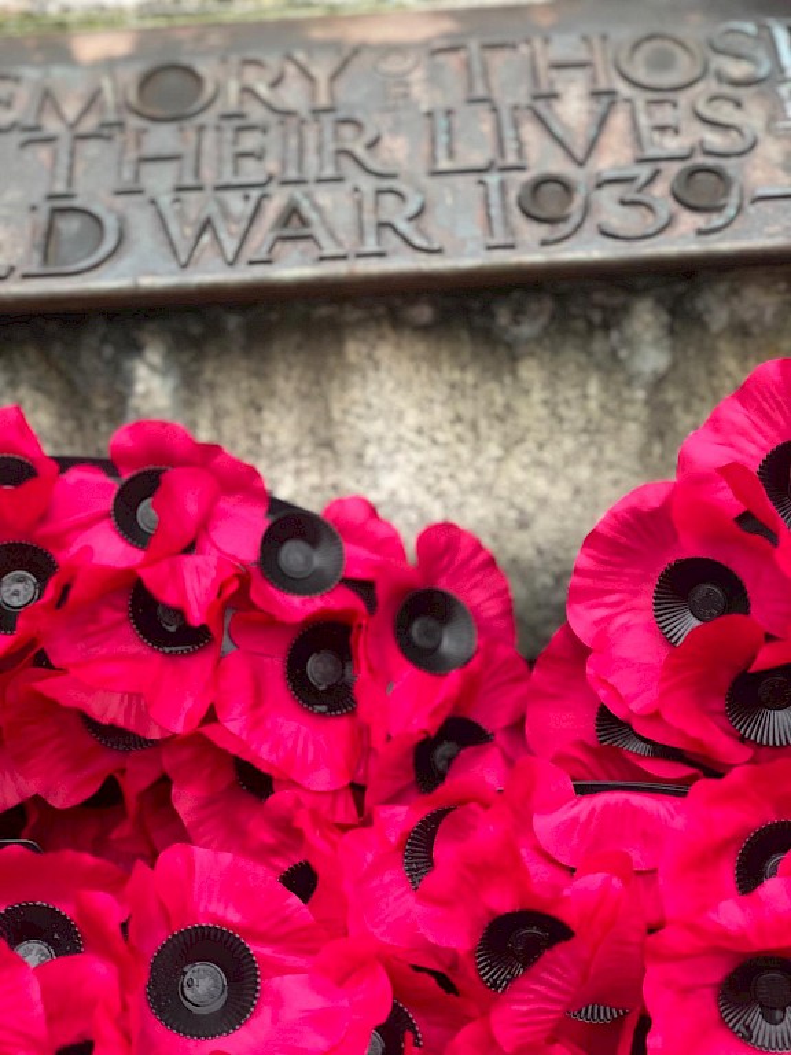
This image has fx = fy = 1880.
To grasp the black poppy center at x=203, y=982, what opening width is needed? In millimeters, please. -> approx. 33 millimeters
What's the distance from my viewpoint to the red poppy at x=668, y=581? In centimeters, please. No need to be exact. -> approx. 62 centimeters
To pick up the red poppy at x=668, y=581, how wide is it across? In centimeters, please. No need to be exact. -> approx. 7 centimeters
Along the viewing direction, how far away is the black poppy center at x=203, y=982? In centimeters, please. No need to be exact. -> approx. 56 centimeters
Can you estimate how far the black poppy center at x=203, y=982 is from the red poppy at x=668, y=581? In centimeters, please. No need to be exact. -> approx. 20 centimeters
